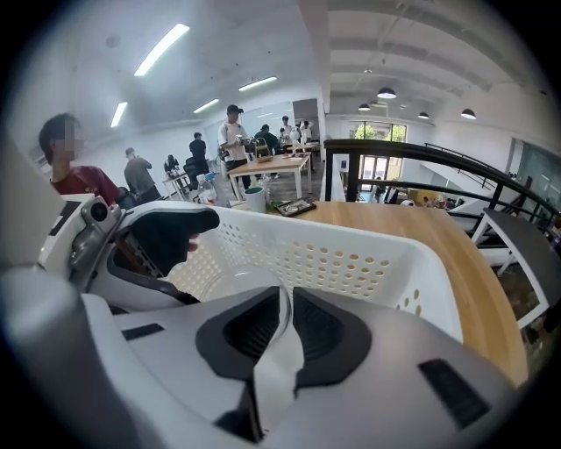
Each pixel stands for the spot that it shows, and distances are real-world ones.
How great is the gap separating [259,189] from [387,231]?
1.708 ft

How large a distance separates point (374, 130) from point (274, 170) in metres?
6.385

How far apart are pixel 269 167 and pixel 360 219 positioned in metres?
1.295

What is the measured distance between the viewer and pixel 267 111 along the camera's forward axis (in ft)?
13.119

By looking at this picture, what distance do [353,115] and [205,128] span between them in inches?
260.69

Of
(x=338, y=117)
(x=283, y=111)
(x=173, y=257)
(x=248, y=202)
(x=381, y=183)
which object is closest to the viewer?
(x=173, y=257)

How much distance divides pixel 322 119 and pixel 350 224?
16.976 feet

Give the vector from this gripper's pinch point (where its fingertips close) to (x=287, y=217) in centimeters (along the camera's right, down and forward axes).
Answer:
(2.1, -7.9, 43.8)

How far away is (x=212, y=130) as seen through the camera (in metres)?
4.720

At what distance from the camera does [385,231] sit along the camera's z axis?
16.17 inches

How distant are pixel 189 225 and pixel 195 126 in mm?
7259

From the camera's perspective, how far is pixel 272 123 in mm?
4207

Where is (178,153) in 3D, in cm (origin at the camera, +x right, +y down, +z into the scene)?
(-432.8, -283.4, 420.0)

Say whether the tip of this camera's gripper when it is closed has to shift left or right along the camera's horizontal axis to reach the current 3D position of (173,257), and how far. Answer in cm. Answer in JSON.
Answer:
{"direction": "left", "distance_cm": 12.0}

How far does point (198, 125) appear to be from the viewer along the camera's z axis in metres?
4.577

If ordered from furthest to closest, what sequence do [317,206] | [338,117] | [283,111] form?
1. [338,117]
2. [283,111]
3. [317,206]

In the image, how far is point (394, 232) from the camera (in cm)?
39.1

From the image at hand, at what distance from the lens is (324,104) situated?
3.693 m

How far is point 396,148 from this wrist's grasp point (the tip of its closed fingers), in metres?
0.881

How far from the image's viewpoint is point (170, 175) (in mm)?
3287

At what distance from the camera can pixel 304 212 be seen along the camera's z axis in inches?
22.55

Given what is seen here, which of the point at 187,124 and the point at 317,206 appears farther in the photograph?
the point at 187,124

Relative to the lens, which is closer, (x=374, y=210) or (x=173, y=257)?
(x=173, y=257)

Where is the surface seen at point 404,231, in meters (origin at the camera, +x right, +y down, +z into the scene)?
(0.437, 0.028, 0.388)

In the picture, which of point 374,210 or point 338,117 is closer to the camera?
point 374,210

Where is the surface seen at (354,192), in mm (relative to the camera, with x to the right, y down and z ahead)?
(431, -190, 754)
